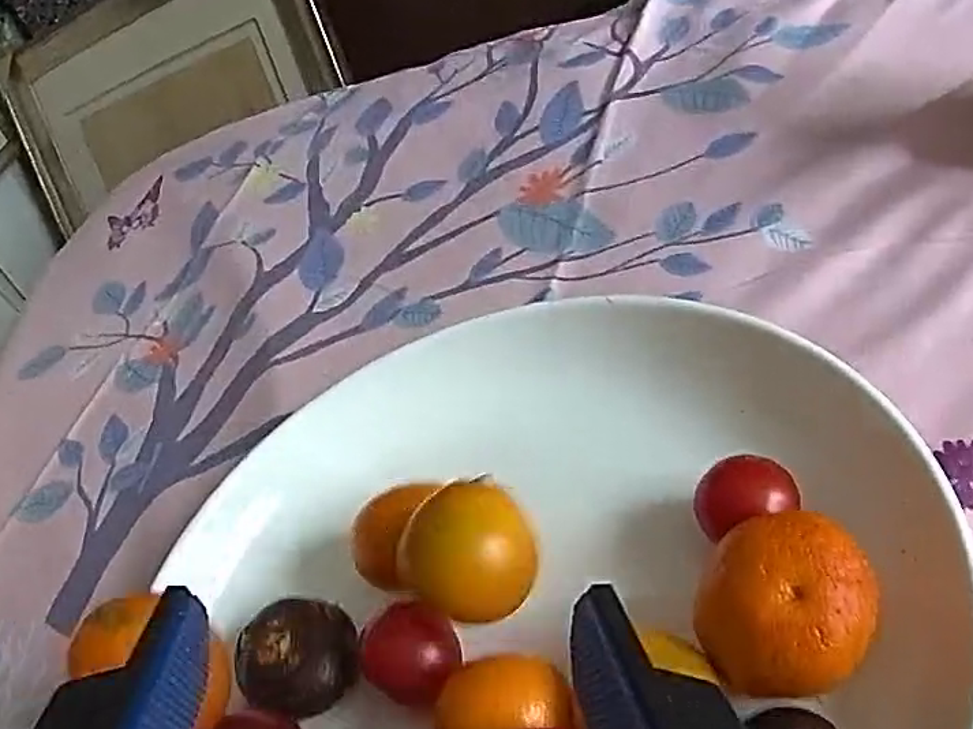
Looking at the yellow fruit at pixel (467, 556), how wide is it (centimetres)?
around 3.6 centimetres
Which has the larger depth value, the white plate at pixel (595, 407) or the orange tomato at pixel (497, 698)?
the white plate
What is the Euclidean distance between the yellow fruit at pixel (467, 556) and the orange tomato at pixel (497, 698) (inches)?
around 1.4 inches
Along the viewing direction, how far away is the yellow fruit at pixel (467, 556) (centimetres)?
around 20.8 centimetres
